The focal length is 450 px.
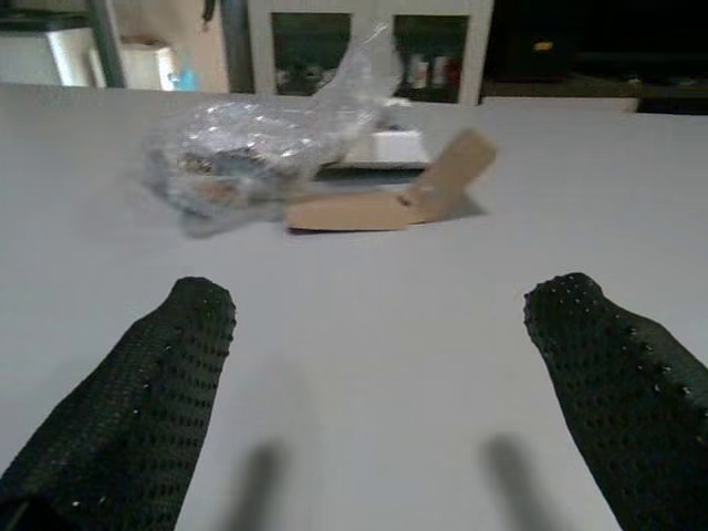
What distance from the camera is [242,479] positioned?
131 mm

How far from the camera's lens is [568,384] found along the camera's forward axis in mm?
89

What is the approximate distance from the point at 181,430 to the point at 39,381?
0.417 ft

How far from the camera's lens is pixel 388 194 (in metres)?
0.319

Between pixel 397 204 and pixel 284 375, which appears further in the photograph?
pixel 397 204

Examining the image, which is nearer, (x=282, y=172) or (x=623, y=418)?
(x=623, y=418)

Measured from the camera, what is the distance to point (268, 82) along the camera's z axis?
1.228 meters

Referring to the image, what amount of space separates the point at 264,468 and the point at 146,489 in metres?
0.076

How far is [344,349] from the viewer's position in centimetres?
18.0

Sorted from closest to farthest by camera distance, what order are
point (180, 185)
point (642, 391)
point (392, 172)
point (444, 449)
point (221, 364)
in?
point (642, 391), point (221, 364), point (444, 449), point (180, 185), point (392, 172)

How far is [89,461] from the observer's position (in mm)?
54

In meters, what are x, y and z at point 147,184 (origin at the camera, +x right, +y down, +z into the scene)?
(-0.157, -0.058, 0.340)

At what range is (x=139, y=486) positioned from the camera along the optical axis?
62mm

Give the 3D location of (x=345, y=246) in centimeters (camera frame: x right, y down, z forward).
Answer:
(-0.5, -0.9, 26.0)

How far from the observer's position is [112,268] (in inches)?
9.28

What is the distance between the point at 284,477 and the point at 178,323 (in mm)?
78

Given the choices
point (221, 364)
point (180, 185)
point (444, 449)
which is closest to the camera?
point (221, 364)

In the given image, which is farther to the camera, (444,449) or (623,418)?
(444,449)

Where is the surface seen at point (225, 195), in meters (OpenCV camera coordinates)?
(-0.081, -0.041, 0.283)

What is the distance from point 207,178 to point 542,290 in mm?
237

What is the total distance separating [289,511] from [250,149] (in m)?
0.230

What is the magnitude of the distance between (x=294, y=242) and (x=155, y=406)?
0.660ft

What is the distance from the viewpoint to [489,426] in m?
0.147
